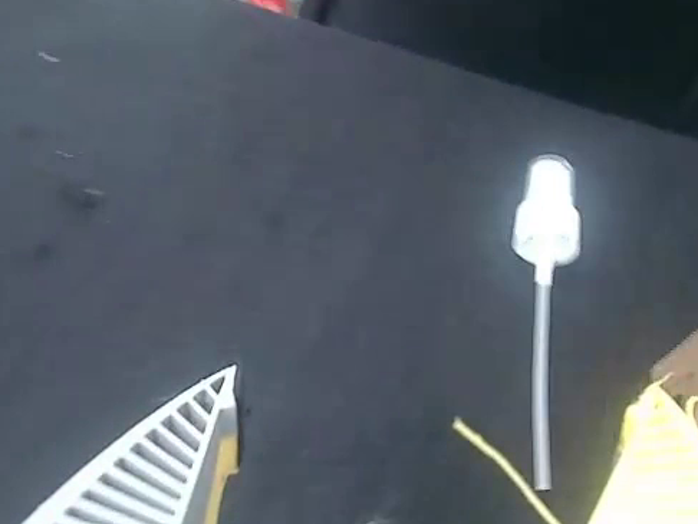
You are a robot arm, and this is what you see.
Prompt: At what distance from the camera does pixel (35, 164) appear? Roughly is fine. Spell it out.
Response: twenty-seven centimetres

Prompt: Tell me the distance between pixel (193, 177) and pixel (39, 431). Roughly is fine. Spell it out.
Response: twelve centimetres

Prompt: I need to know: is pixel (121, 131) nearer the camera than pixel (39, 431) is? Return a boolean.
Response: false

Prompt: camera-to-pixel (428, 66) minus camera-to-pixel (490, 429)? Roughly is fine. Spell it out.
Response: eight centimetres

